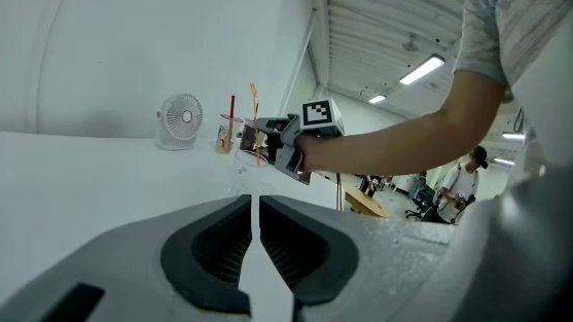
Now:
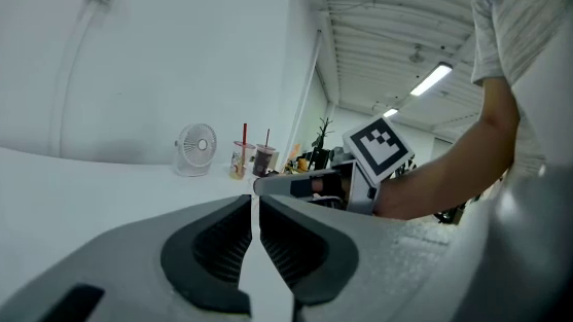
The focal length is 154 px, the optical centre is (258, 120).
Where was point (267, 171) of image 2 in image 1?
[255, 146]
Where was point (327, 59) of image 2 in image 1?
[320, 39]
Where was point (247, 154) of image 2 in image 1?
[234, 128]
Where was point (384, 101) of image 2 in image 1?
[373, 87]
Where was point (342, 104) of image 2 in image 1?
[330, 86]
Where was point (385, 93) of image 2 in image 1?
[374, 79]
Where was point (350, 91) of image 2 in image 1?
[340, 74]
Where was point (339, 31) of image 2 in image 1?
[335, 12]
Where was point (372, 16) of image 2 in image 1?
[370, 0]
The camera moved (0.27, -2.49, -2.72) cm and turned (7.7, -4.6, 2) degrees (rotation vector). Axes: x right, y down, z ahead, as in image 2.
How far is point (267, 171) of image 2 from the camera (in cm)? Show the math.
Same point in image 1: (255, 146)
Lens distortion: small
With the camera's turn undone = (255, 146) rotated by (-7.7, 4.6, -2) degrees = (269, 168)
Disparity in y = 168 − 171 = -3 px, too small to triangulate
Depth by eye ≈ 71.0 cm
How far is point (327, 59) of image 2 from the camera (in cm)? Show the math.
Same point in image 1: (320, 39)
Lens distortion: too large to triangulate
Depth by eye ≈ 267.4 cm
